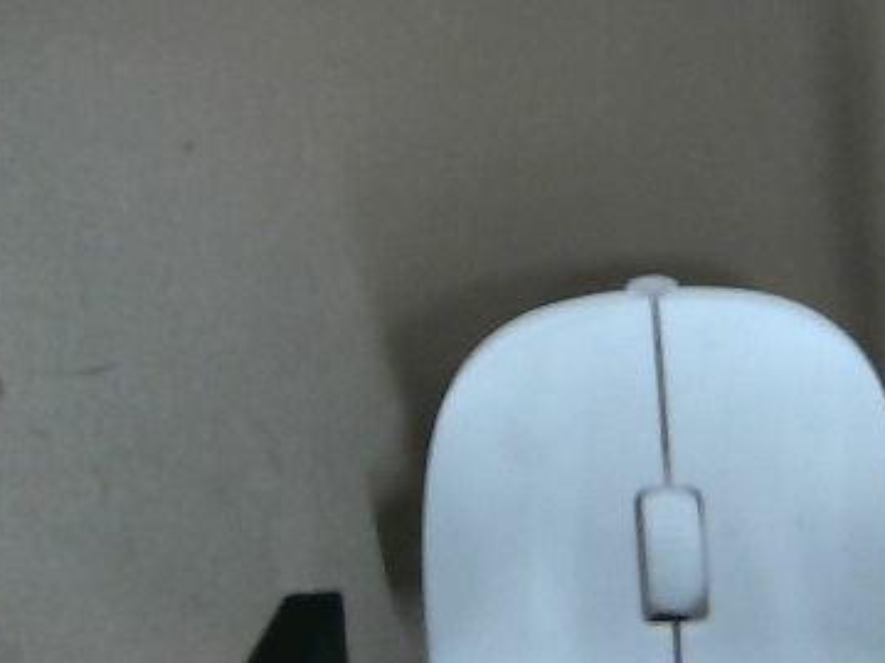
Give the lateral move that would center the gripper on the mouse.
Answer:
0.4 centimetres left
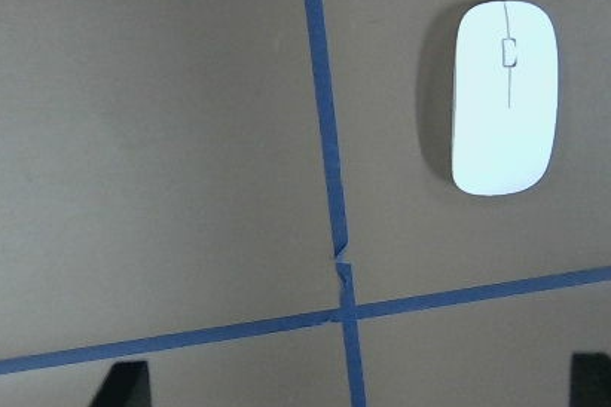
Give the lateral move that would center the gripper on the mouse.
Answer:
9.6 centimetres right
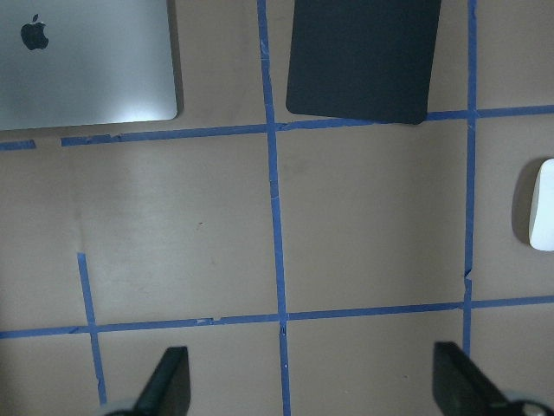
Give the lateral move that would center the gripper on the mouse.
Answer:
30.1 centimetres right
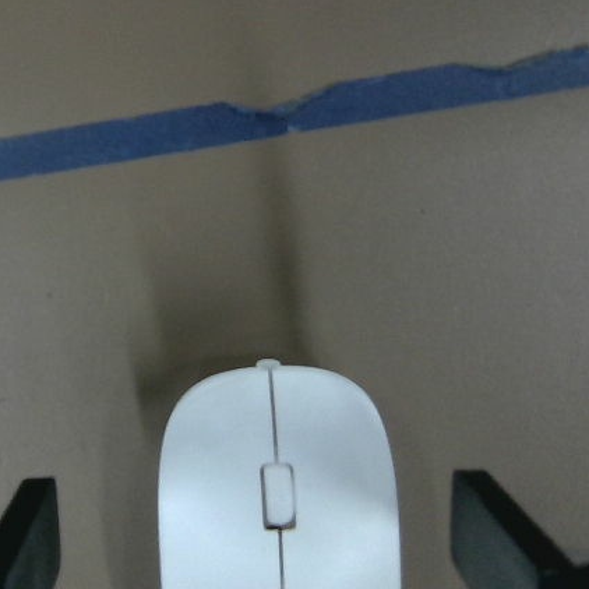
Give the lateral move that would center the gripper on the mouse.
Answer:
0.6 centimetres right
